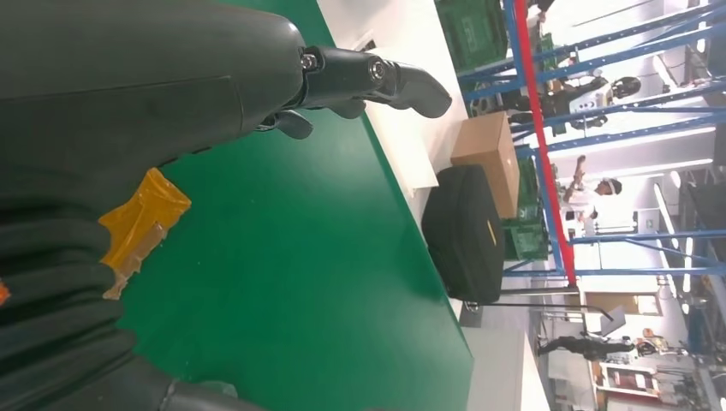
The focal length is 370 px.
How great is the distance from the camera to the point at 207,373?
312mm

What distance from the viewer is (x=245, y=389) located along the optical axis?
342mm

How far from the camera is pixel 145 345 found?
0.897 feet
